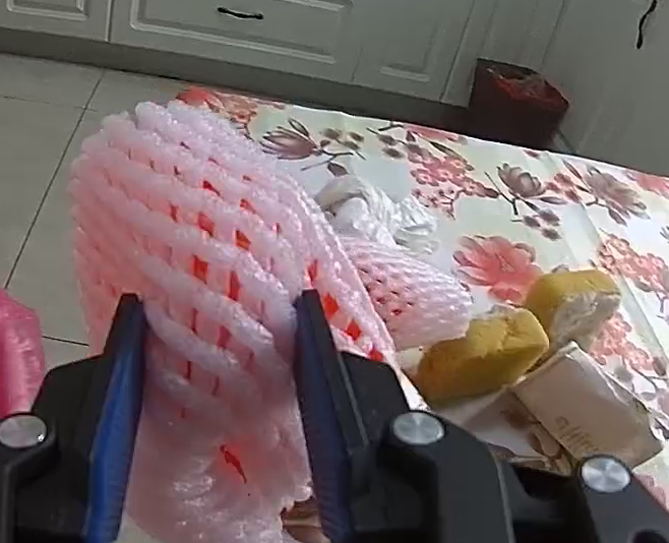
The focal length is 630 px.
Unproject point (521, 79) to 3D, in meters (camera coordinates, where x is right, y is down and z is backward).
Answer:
(0.558, -0.530, -1.714)

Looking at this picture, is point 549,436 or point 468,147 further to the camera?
point 468,147

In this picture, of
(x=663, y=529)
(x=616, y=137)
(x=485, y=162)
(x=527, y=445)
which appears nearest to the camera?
(x=663, y=529)

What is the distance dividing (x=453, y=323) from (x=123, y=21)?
63.46 inches

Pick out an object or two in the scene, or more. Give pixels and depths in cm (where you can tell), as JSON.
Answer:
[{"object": "pink foam fruit net", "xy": [193, 223]}, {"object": "floral tablecloth", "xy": [579, 223], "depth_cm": 53.4}]

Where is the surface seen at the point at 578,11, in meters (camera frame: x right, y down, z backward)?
(0.736, -0.708, -1.616)

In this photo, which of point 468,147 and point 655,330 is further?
point 468,147

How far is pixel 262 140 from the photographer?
0.50 meters

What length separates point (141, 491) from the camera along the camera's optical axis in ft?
0.39

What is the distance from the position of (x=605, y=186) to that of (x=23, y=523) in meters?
0.64

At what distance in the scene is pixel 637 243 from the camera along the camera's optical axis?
1.767 feet

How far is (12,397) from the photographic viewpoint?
0.636 feet

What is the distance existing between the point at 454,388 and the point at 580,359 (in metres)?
0.07

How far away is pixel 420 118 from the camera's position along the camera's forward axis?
6.259ft

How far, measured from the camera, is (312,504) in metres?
0.28

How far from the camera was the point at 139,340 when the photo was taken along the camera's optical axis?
4.12 inches

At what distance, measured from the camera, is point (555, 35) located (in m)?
1.75

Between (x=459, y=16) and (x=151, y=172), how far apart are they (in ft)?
5.81
